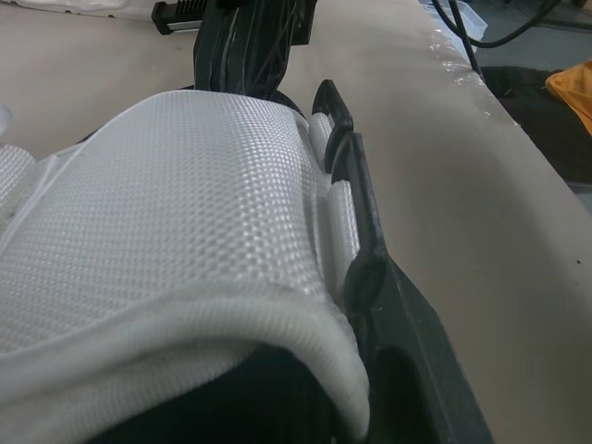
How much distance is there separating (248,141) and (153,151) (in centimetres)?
2.0

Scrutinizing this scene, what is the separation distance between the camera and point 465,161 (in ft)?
0.703

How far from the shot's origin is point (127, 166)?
0.244 ft

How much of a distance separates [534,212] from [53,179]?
0.209m

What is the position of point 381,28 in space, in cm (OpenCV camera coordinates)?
(8.3, -19.2, 36.2)

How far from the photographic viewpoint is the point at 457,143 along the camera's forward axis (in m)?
0.227

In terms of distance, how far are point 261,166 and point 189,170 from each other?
0.044 ft

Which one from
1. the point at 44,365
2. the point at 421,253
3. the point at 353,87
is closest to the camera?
the point at 44,365

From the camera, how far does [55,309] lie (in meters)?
0.062

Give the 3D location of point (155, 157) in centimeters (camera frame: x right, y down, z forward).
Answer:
(-2.9, -1.2, 7.3)

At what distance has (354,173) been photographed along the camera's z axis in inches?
2.82

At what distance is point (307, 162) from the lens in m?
0.080

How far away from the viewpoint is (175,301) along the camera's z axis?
0.188ft

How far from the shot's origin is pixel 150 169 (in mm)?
70

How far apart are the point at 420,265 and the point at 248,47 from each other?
0.108 m

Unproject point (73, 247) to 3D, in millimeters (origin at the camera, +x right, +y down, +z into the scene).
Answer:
(-40, 5, 64)

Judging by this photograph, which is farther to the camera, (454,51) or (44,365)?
(454,51)

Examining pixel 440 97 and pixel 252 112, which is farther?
pixel 440 97

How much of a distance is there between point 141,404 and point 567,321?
0.158 metres

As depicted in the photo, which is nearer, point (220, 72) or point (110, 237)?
point (110, 237)

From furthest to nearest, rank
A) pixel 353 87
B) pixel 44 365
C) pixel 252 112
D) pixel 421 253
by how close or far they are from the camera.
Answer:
pixel 353 87, pixel 421 253, pixel 252 112, pixel 44 365

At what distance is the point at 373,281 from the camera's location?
0.061 meters

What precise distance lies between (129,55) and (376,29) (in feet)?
0.765
